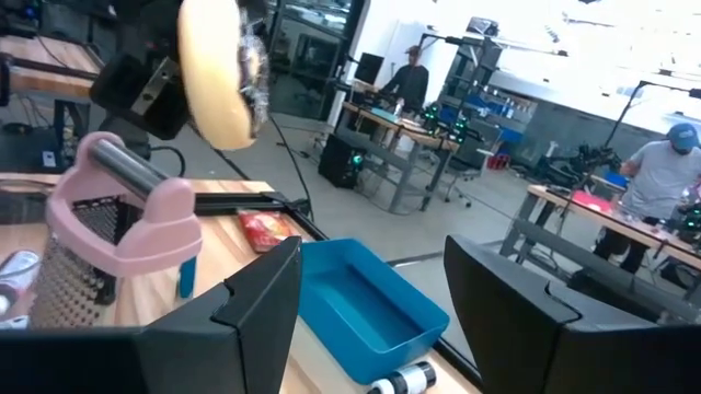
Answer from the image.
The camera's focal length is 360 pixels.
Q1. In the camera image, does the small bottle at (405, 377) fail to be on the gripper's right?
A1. No.

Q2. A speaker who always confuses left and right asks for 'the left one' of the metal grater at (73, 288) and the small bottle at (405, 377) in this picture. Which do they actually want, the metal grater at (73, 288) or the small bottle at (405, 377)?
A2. The small bottle.

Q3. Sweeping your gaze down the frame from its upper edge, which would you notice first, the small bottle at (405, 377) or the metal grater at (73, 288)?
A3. The metal grater.

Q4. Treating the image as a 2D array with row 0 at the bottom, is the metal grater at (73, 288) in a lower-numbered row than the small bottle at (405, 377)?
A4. No.

